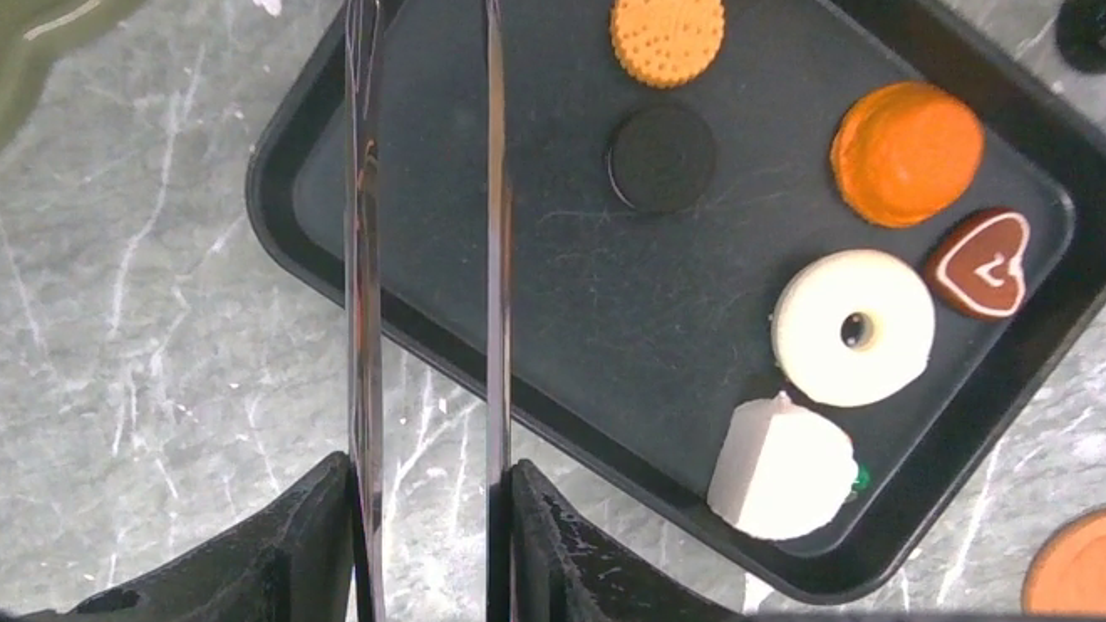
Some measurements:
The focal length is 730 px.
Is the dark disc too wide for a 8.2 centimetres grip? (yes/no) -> no
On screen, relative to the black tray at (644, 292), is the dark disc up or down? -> up
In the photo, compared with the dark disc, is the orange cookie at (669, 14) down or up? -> up
